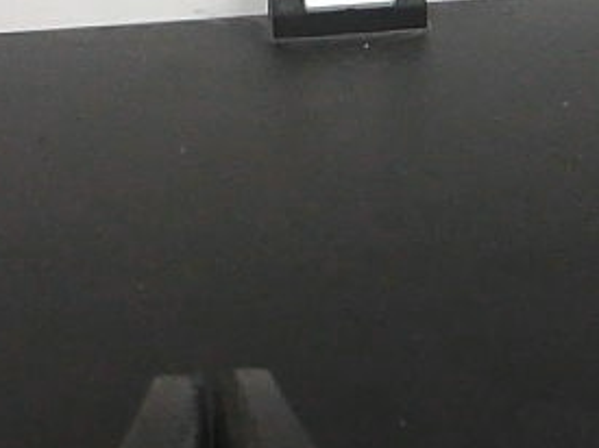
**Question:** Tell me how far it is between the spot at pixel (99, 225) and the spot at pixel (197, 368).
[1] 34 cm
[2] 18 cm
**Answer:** 2

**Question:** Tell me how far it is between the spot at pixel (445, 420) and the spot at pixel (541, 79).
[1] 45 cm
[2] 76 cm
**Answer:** 1

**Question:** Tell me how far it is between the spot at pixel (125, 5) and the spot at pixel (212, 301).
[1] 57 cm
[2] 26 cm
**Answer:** 1

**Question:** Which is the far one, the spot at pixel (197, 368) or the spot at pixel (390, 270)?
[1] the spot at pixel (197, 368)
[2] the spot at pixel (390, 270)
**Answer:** 2

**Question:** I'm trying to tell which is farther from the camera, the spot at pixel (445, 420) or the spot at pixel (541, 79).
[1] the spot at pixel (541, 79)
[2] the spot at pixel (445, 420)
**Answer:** 1

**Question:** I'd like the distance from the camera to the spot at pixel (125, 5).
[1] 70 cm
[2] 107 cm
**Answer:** 2

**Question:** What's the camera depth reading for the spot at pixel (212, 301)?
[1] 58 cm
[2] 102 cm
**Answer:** 1

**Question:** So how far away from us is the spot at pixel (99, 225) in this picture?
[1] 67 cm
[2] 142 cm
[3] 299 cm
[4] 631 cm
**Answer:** 1

